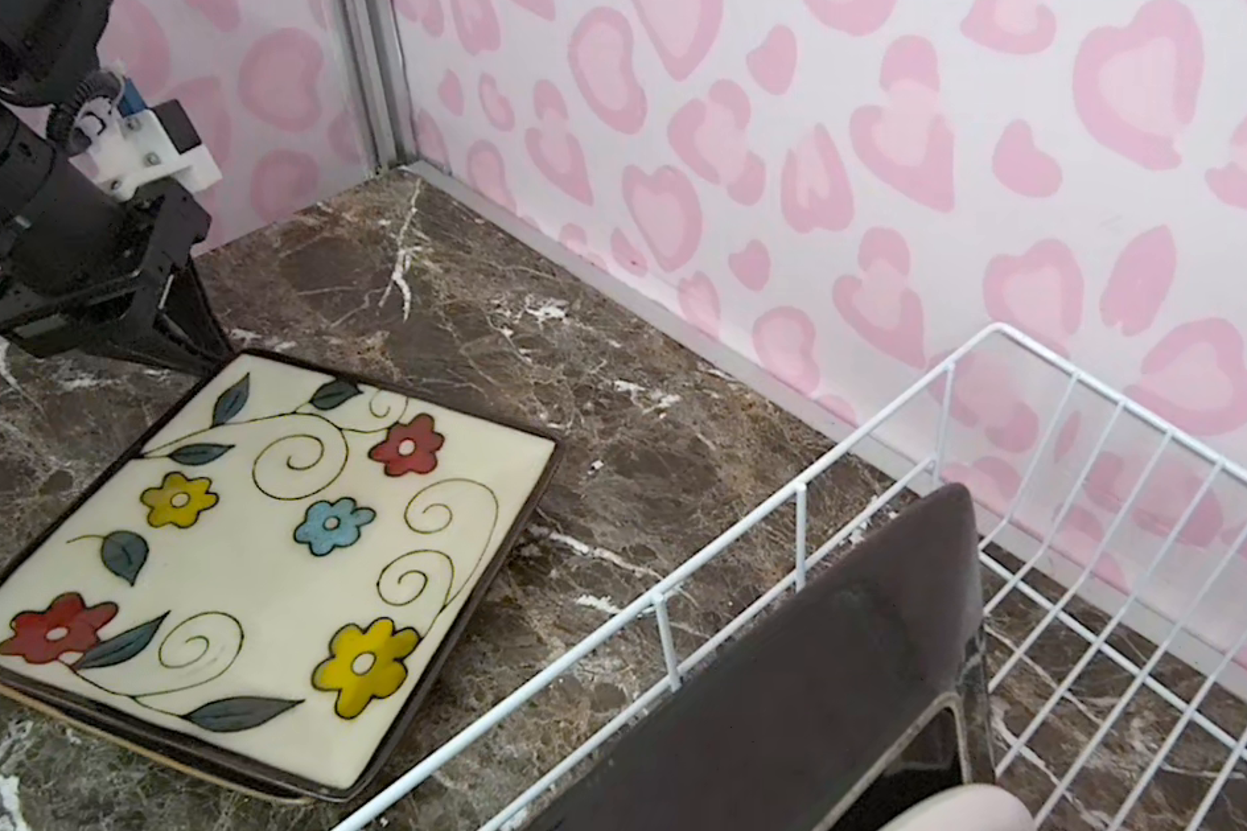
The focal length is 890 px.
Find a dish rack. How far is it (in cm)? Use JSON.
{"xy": [1215, 644], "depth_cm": 49.7}
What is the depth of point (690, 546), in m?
0.50
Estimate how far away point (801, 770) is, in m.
0.20
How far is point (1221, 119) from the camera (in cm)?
37.8
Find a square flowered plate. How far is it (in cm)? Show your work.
Location: (238, 605)
Endpoints: (136, 748), (352, 376)
Apparent span = sqrt((352 - 136)**2 + (748 - 376)**2) = 430 px
Physical span ~ 21.5 cm
Distance = focal length * physical span / apparent span = 890 * 21.5 / 430 = 44.5 cm
